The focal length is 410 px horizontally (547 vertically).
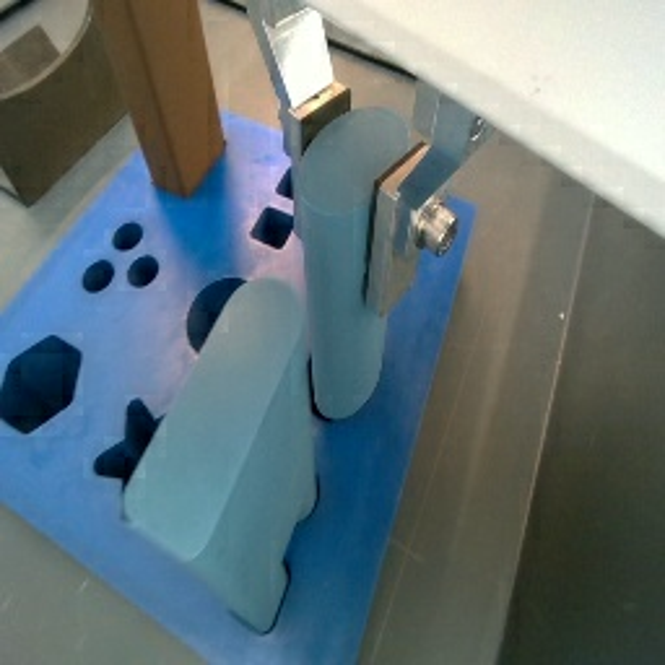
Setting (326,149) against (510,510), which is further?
(510,510)

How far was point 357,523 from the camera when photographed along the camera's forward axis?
0.177 metres

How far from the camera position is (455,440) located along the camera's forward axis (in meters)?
0.244

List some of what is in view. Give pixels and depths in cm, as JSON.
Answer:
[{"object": "orange-brown tall block", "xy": [162, 92], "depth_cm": 22.1}, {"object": "bright-blue board", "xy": [92, 351], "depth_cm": 21.5}, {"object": "wider pale-blue block", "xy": [235, 481], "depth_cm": 8.3}]

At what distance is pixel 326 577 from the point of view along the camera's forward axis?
0.168 metres

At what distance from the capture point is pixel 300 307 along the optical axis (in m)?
0.101

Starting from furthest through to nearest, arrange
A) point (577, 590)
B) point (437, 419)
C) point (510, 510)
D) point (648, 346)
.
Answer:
point (437, 419) → point (510, 510) → point (648, 346) → point (577, 590)

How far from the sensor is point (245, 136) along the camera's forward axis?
0.955 feet

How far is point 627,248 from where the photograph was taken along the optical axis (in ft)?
0.829

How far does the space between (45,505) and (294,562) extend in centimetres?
11.5

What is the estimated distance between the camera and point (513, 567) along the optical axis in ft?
0.699

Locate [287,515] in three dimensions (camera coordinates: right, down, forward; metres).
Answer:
(-0.013, 0.046, 0.137)

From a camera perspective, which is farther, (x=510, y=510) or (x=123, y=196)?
(x=123, y=196)

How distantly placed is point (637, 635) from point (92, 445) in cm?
22.9

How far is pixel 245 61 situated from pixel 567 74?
42.2 centimetres

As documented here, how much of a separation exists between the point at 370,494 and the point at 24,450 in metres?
0.165

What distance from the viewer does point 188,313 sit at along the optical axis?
0.226m

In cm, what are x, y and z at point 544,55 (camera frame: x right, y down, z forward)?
(3.6, -3.4, 6.6)
